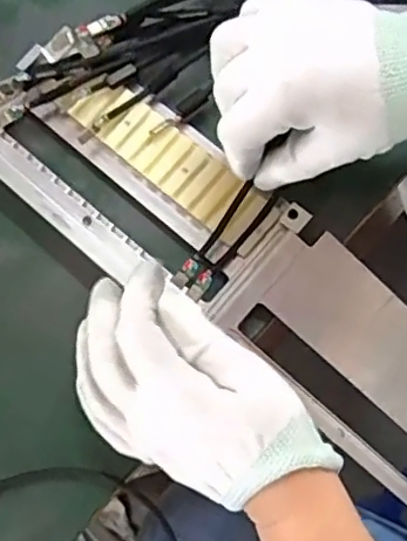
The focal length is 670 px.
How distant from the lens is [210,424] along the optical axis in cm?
31.3

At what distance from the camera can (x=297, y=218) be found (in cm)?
37.2

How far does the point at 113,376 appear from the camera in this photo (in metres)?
0.34

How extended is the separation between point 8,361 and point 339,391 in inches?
7.71

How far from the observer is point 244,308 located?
0.37 m

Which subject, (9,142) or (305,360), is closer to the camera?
(305,360)

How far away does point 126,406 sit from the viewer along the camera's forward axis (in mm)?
340

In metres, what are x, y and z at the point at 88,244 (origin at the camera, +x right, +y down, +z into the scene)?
(-0.065, -0.015, 0.394)

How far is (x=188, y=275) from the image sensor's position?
0.38 meters

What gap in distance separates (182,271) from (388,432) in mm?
153

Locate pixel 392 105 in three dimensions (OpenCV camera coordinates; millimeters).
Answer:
(87, -76, 304)

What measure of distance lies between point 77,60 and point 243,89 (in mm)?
141

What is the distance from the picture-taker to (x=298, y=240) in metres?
0.37

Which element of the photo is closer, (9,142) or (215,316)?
(215,316)

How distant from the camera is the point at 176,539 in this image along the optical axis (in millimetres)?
358

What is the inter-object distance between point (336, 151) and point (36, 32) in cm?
22.9

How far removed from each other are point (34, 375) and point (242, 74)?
21.0 centimetres

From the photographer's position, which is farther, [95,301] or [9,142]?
[9,142]

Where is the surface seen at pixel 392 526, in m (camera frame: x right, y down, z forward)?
(0.120, 0.163, 0.410)

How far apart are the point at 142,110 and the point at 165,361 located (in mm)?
166

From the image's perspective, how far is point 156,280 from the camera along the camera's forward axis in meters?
0.35
